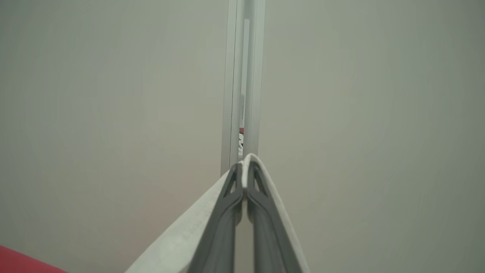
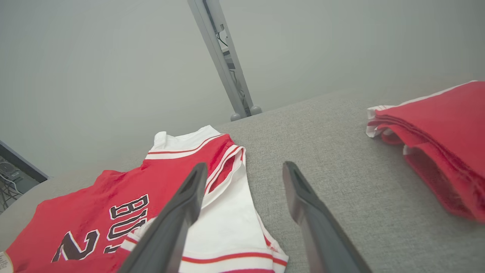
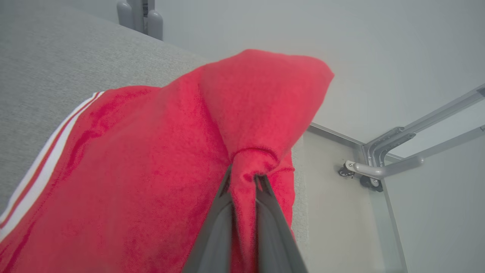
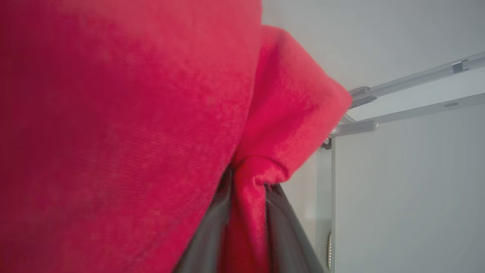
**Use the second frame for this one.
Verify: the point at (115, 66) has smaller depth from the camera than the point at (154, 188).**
No.

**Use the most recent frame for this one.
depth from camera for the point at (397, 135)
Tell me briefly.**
26.0 inches, roughly.

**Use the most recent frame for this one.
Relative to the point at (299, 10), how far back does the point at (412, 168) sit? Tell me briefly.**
5.7 inches, approximately.

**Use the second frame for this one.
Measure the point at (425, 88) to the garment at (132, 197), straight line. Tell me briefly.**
They're about 18.2 inches apart.

